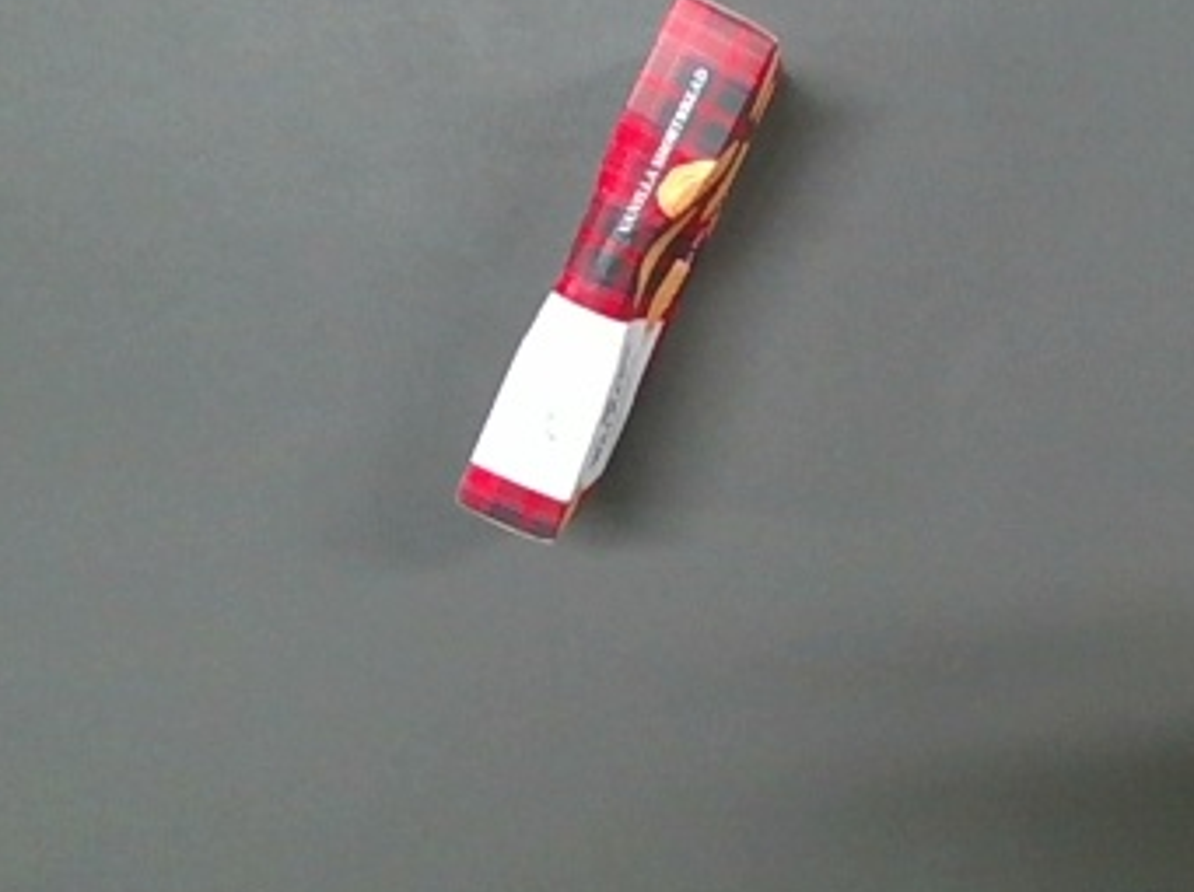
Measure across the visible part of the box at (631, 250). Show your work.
Actual size: about 20.6 cm
Edge pixels: (508, 525), (737, 14)
Apparent size = sqrt((737 - 508)^2 + (525 - 14)^2) = 560 px
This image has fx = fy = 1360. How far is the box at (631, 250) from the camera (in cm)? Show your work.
Distance from the camera = focal length * actual size / apparent size = 1360 * 20.6 / 560 = 50.0 cm
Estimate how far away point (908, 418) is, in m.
0.616
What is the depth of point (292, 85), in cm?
58.7
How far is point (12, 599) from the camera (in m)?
0.625
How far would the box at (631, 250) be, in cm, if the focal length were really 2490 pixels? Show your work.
Distance from the camera = focal length * actual size / apparent size = 2490 * 20.6 / 560 = 91.6 cm
